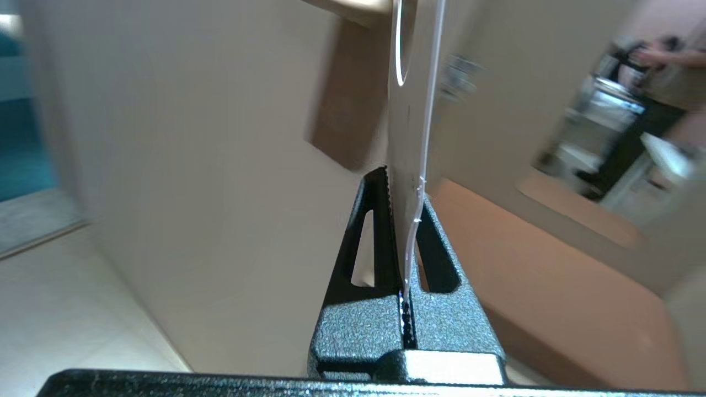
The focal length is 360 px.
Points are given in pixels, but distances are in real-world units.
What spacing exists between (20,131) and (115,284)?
34.78 inches

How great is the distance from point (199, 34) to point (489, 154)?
0.866 m

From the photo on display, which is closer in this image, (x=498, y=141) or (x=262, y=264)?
(x=262, y=264)

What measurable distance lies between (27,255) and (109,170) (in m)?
0.545

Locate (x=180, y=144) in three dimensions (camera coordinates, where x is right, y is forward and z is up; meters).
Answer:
(-0.284, 0.581, 0.091)

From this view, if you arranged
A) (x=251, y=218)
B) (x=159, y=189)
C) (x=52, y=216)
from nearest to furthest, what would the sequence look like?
(x=251, y=218) < (x=159, y=189) < (x=52, y=216)

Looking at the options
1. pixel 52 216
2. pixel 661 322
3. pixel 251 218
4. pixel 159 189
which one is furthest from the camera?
pixel 52 216

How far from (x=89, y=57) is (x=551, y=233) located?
1.236 metres

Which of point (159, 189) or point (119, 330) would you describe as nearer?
point (159, 189)

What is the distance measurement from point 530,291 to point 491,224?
227mm

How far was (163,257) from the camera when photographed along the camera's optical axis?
0.803 m

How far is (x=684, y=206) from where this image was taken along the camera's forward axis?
906 millimetres

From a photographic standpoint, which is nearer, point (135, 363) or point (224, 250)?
point (224, 250)

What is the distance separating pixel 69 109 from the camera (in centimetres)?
87.7

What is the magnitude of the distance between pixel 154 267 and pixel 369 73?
0.791 m

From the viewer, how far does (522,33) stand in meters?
0.905

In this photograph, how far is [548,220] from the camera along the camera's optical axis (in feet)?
3.498

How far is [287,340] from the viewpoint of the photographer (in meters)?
0.583

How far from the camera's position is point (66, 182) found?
1.198 meters

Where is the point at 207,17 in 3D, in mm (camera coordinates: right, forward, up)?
(-181, 437, 225)

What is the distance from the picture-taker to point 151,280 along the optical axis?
0.918 m

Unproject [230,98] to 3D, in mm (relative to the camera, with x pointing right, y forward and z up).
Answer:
(-161, 461, 132)

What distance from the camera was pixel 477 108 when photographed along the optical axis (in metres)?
1.035
